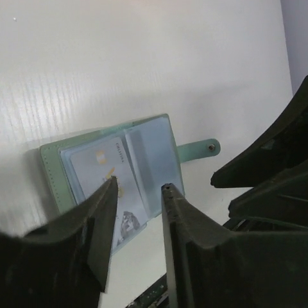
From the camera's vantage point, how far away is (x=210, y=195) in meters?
0.35

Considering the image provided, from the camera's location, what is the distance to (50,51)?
0.20 metres

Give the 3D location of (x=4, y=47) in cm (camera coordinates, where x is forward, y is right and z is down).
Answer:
(17.7, -10.6, -7.5)

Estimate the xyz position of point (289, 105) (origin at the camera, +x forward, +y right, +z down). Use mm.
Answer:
(212, 115, -41)

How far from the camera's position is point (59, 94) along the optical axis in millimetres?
204

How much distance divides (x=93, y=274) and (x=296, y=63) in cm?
76.0

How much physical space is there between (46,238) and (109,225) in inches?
2.28

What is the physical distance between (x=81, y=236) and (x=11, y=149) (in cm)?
13.1

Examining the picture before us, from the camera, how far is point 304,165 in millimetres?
174

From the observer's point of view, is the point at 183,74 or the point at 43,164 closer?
the point at 43,164

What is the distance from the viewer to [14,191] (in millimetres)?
174

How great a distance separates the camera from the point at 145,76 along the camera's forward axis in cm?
27.6

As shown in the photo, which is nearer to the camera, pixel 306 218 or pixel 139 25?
pixel 306 218

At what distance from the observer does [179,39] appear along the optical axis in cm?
32.6

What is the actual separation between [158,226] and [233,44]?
0.34 meters

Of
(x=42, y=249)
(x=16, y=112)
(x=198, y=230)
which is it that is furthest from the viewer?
(x=16, y=112)

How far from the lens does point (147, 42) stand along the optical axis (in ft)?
0.93

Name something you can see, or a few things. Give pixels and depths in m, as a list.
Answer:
- silvery-grey credit card (97,170): 0.224 m
